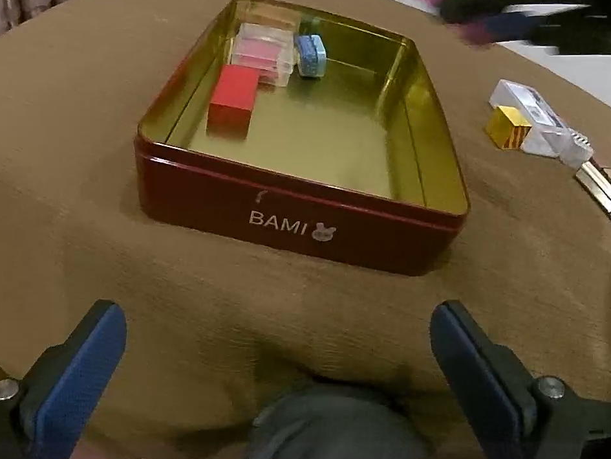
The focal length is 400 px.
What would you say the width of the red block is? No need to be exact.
3 centimetres
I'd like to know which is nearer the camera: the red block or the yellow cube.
the red block
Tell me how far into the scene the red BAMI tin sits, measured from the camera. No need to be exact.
29 centimetres
